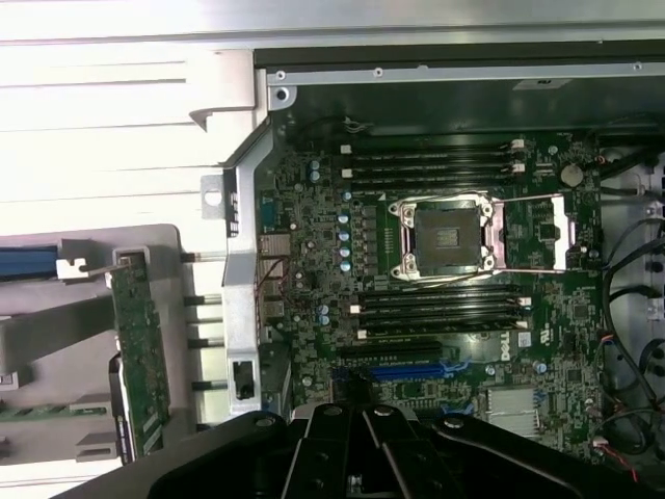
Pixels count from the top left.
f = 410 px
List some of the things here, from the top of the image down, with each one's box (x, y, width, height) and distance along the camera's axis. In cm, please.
- green circuit board: [258, 133, 344, 325]; 36.6 cm
- black cable: [601, 145, 64, 35]; 37.2 cm
- black cable: [601, 186, 64, 17]; 37.4 cm
- black cable: [602, 237, 63, 171]; 32.3 cm
- blue plastic part: [0, 246, 57, 34]; 29.5 cm
- green circuit board: [111, 253, 58, 204]; 31.6 cm
- black cable: [610, 285, 52, 18]; 38.0 cm
- black memory slot: [365, 319, 159, 20]; 35.4 cm
- blue plastic part: [370, 361, 101, 21]; 35.9 cm

